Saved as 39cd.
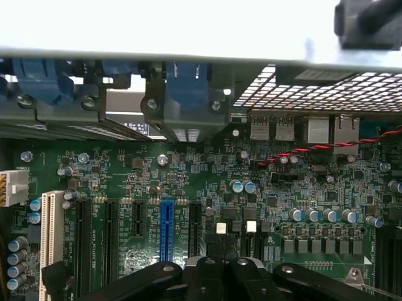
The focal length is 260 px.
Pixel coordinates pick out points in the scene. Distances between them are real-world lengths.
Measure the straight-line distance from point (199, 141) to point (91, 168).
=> My estimate is 3.3in.
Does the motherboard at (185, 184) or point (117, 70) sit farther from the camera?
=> The motherboard at (185, 184) is further away.
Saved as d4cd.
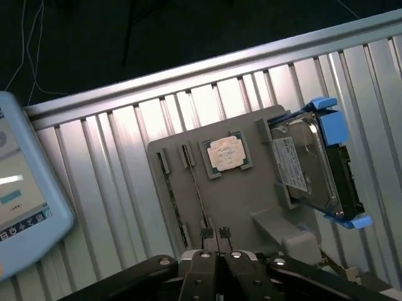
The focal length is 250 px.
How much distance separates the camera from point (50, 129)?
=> 14.1in or so.
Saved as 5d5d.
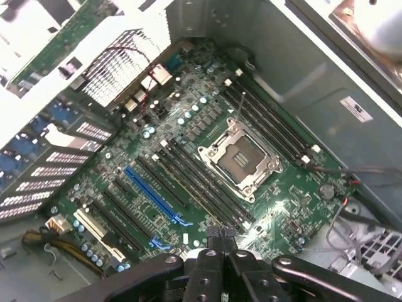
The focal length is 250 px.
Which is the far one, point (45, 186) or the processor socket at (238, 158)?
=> Probably the processor socket at (238, 158).
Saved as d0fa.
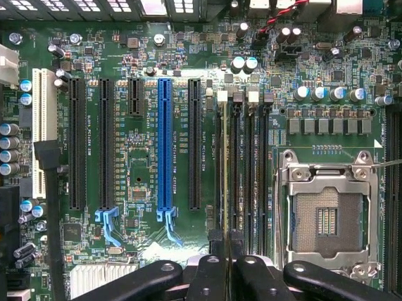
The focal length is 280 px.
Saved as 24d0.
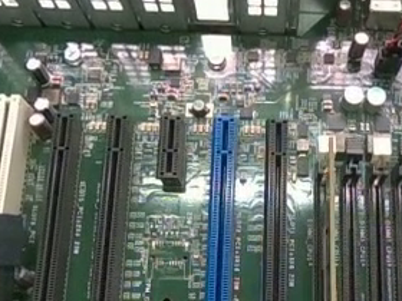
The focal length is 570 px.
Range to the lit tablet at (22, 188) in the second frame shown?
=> Approximately 12.8in.
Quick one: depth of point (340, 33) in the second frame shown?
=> That's 14.5in.
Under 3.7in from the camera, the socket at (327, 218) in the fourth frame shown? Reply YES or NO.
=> NO
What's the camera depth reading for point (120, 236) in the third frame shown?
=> About 12.8in from the camera.
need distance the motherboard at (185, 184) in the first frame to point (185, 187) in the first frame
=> roughly 0.1in
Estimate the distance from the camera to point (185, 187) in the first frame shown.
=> About 7.5in from the camera.
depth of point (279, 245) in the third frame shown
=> I'd say 13.0in.
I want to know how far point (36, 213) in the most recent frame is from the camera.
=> 9.0in.
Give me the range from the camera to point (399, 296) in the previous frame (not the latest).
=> Around 7.5in.
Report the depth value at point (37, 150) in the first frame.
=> The camera is 7.3in from point (37, 150) in the first frame.
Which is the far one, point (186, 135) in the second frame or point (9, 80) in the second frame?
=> Point (9, 80) in the second frame lies farther out.
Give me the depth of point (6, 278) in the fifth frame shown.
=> About 8.0in from the camera.
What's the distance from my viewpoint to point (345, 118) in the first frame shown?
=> Close to 6.6in.
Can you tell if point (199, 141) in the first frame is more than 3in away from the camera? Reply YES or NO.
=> YES
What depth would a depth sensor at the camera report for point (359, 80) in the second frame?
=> I'd say 14.6in.
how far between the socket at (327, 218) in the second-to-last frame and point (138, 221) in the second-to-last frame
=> Around 5.3in.
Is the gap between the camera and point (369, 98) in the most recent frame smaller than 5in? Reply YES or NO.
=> NO
